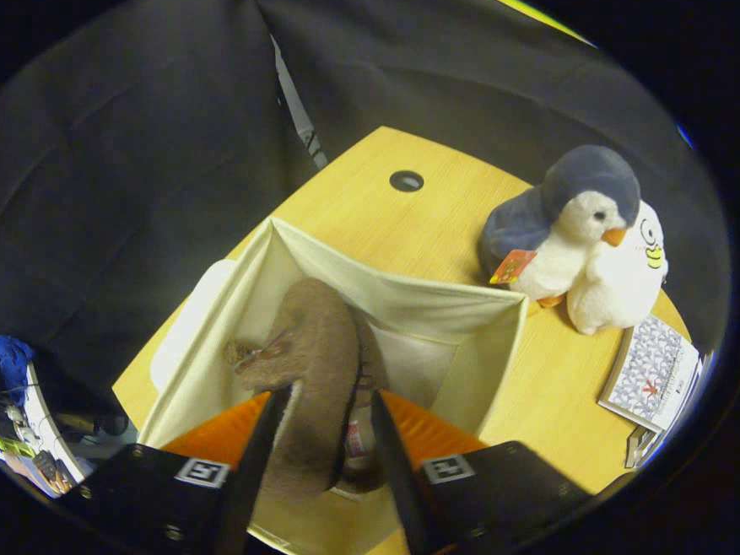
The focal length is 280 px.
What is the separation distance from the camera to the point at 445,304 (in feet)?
0.579

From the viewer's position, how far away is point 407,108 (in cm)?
47.9

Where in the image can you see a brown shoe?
(310, 371)

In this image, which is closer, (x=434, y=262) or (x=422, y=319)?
(x=422, y=319)

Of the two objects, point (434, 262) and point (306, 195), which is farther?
point (306, 195)

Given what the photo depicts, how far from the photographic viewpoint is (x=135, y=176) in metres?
0.415

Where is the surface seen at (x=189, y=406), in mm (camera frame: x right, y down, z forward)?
(-132, 112, 154)

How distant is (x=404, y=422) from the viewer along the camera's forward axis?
0.336ft

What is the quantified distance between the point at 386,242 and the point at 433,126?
0.343 meters

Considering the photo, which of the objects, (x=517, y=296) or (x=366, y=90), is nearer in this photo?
(x=517, y=296)

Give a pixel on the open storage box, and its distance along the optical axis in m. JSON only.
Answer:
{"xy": [417, 304], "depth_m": 0.186}

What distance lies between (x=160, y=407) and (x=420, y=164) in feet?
1.727

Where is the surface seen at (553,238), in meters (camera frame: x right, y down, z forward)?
(0.181, -0.045, 0.224)

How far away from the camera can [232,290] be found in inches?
7.00

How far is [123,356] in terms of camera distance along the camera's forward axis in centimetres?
65.7

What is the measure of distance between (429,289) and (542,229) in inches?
6.28

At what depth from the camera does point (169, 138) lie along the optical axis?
0.422 meters

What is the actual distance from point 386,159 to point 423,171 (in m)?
0.074

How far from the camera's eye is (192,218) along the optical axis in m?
0.628
